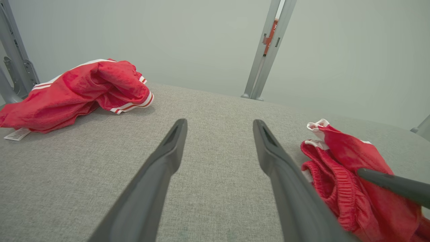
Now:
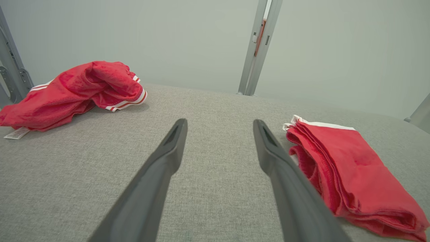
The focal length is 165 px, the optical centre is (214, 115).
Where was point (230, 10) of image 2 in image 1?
[242, 10]
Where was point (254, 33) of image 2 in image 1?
[264, 34]
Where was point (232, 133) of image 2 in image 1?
[241, 143]
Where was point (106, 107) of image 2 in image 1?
[111, 109]
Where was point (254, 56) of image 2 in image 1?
[263, 57]
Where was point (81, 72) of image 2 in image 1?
[86, 73]
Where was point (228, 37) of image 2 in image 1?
[237, 37]
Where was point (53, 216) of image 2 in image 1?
[53, 230]
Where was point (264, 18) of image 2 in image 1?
[276, 19]
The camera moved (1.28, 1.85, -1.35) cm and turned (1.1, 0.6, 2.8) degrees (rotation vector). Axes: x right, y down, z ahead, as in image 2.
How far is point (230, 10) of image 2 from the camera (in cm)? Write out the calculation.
In image 1: (242, 10)
Lens distortion: small
Without the rotation = (242, 10) rotated by (-1.1, -0.6, -2.8) degrees = (235, 13)
Parallax in x = 235 − 230 = 5 px, too small to triangulate
Depth by eye ≈ 60.2 cm
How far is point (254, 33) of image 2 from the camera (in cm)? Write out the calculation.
In image 1: (264, 34)
Lens distortion: small
Without the rotation = (264, 34) rotated by (-1.1, -0.6, -2.8) degrees = (258, 36)
Parallax in x = 258 − 254 = 4 px, too small to triangulate
Depth by eye ≈ 64.5 cm
